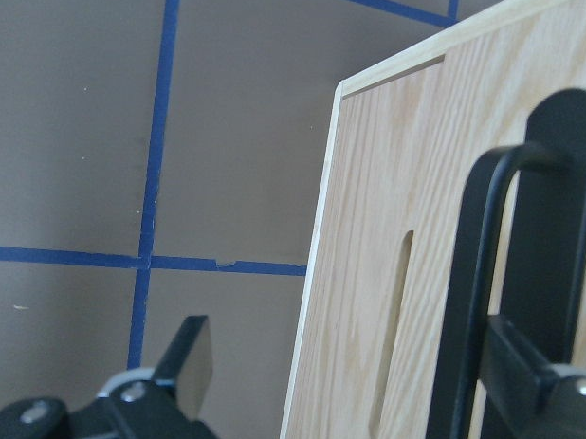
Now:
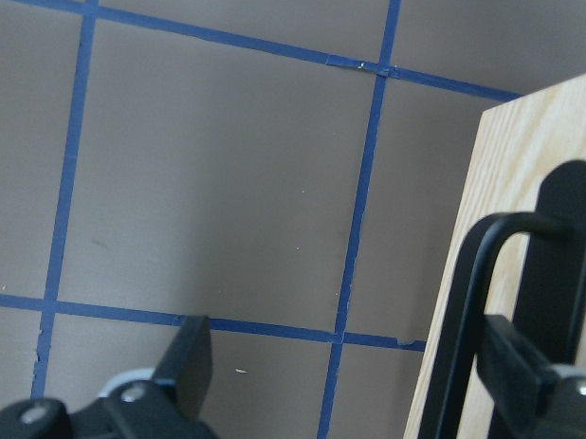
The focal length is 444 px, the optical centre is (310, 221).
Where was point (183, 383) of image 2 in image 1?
on the gripper
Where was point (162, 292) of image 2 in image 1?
out of view
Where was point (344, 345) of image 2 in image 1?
[152, 271]
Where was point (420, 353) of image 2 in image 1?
[245, 275]
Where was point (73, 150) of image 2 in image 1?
out of view
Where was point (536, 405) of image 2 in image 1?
on the gripper
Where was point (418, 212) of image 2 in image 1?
[233, 116]
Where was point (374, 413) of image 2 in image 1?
hidden
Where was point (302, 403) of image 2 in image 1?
[104, 340]
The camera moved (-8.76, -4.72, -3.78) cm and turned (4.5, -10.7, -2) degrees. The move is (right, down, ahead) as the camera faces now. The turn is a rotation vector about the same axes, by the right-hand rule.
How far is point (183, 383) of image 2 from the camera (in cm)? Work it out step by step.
In image 1: it moves with the camera, so can't triangulate
Depth ≈ 11.4 cm
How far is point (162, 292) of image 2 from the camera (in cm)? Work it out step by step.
In image 1: out of view, so can't triangulate
Depth ≈ 36.6 cm
